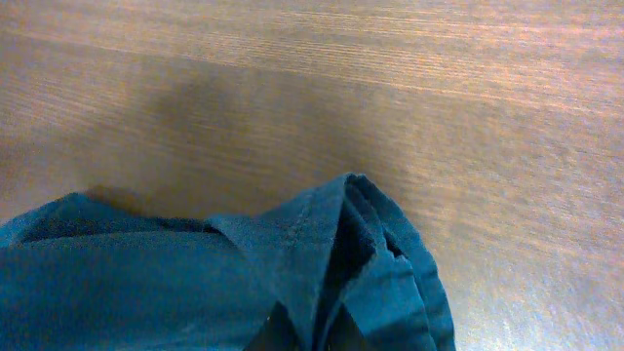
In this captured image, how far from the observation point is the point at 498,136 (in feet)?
0.752

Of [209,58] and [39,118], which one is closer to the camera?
[209,58]

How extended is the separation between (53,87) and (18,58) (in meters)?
0.087

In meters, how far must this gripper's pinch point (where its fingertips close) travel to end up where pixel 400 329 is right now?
0.155

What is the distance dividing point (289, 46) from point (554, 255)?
26.4 centimetres

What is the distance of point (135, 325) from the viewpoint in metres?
0.250

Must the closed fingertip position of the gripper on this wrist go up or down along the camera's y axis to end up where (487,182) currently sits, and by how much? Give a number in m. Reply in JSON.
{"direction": "up", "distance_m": 0.029}

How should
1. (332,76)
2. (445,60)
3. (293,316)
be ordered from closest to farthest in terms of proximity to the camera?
(293,316), (445,60), (332,76)

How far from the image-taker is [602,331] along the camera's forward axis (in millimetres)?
196

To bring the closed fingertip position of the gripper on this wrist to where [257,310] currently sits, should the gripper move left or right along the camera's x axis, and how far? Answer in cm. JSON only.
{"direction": "left", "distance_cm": 4.0}

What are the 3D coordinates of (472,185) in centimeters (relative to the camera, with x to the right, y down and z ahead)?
(11.9, 0.8, 23.0)

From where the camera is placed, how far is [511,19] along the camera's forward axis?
23.8 cm

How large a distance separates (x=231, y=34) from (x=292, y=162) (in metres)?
0.148

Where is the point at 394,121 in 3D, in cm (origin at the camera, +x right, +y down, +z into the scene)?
(6.8, -4.2, 25.3)

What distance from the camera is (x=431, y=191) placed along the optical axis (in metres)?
0.237

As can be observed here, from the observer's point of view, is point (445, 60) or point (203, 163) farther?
point (203, 163)

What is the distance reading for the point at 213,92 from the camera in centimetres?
30.9

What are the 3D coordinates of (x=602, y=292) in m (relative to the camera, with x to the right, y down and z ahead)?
(0.185, 0.075, 0.199)

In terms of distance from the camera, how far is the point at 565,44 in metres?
0.225

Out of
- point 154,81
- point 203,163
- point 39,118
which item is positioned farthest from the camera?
point 39,118

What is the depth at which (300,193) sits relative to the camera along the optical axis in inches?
10.48

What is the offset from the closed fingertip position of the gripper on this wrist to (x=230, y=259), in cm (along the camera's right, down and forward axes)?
(-6.2, 3.3, 15.5)

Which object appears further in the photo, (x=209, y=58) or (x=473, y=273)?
(x=209, y=58)

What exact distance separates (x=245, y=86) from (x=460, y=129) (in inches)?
7.55

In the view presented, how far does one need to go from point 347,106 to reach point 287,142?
0.060m

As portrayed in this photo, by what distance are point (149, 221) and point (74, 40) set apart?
0.851 feet

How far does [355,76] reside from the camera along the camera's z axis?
0.268 metres
